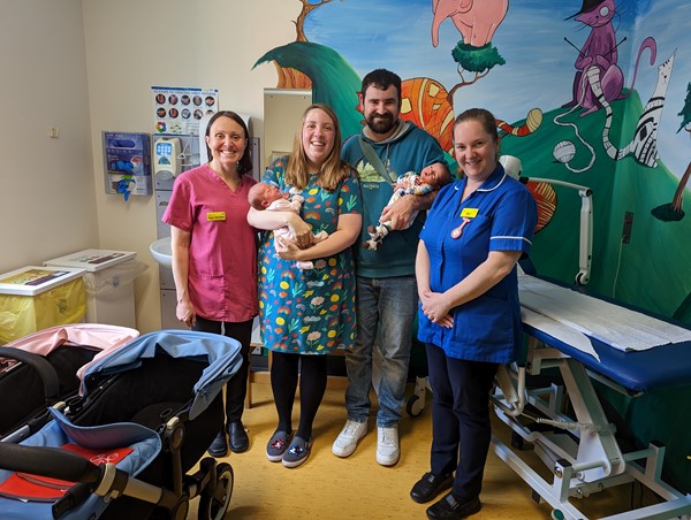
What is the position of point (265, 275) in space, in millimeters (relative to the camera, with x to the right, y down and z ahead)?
(-331, 64, 1858)

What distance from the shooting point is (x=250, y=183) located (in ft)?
6.43

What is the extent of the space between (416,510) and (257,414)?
998 mm

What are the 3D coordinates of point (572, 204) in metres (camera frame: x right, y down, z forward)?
(1.36, -0.33, 2.68)

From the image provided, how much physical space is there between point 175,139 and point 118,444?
199cm

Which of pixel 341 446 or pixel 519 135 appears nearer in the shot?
pixel 341 446

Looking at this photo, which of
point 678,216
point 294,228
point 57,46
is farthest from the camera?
point 57,46

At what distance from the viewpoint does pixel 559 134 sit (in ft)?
8.57

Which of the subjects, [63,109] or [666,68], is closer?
[666,68]

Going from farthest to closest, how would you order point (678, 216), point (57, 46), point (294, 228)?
point (57, 46) > point (678, 216) > point (294, 228)

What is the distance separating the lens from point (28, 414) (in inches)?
57.1

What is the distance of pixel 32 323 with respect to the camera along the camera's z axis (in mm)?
2092

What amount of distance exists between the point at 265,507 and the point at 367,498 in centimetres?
41

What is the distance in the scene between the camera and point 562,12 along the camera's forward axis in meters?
2.50

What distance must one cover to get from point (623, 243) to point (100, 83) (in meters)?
3.19

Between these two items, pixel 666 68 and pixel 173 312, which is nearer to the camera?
pixel 666 68

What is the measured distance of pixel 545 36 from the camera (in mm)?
2531

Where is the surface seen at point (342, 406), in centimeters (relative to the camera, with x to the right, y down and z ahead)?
(-2, 82, 252)

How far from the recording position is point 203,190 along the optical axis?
1836 mm

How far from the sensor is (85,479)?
92cm

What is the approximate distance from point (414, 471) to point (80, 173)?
101 inches

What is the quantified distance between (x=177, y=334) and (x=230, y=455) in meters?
0.81

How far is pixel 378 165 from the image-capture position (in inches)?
74.4
